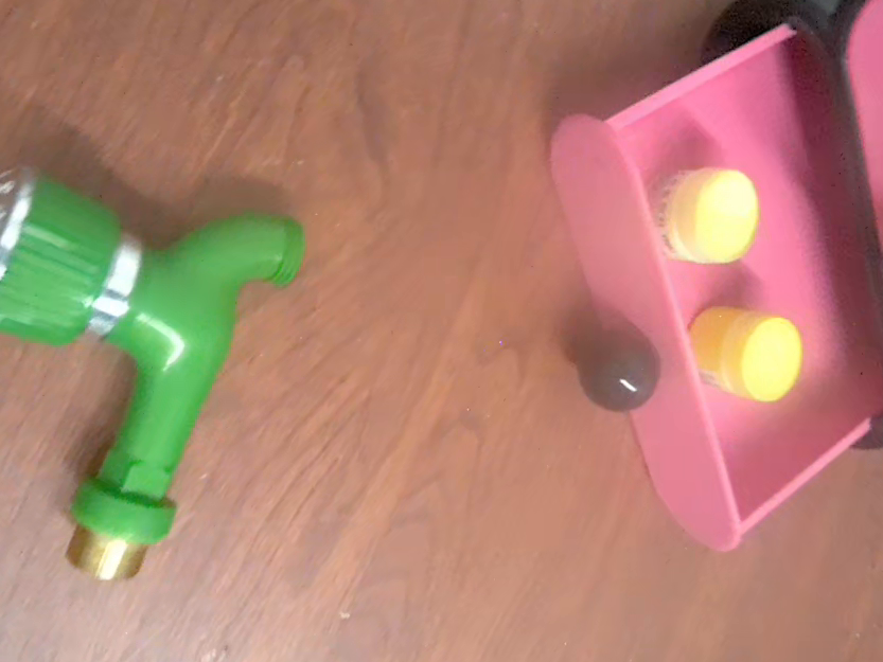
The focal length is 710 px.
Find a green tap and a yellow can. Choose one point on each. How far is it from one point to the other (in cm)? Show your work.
Green tap: pixel (51, 276), depth ≈ 16.8 cm
Yellow can: pixel (744, 346), depth ≈ 28.8 cm
Difference across the image ≈ 21.5 cm
Depth difference = 28.8 − 16.8 = 12.0 cm
Distance = √(difference across the image² + depth difference²) = √(21.5² + 12.0²) = 24.6 cm
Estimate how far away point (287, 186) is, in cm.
22.9
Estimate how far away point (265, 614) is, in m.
0.240
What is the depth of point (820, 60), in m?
0.267
